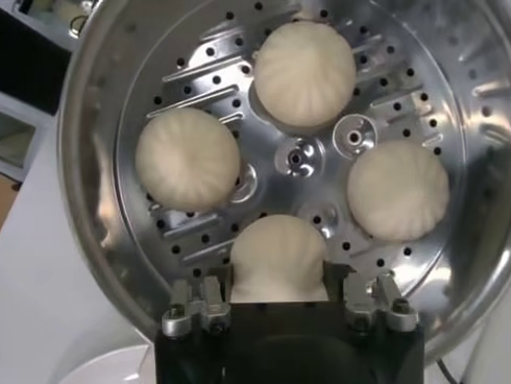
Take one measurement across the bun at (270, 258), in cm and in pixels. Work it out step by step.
Real span: about 6.4 cm
Edge pixels: (231, 259), (325, 257)
Apparent span = sqrt((325 - 231)^2 + (259 - 257)^2) = 94 px
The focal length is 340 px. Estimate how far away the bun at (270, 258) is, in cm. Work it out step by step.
Distance = focal length * real span / apparent span = 340 * 6.4 / 94 = 23.1 cm
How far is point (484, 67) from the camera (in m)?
0.233
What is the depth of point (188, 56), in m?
0.271
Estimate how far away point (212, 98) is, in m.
0.274
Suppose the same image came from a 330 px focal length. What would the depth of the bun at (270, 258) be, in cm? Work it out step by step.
Distance = focal length * real span / apparent span = 330 * 6.4 / 94 = 22.5 cm
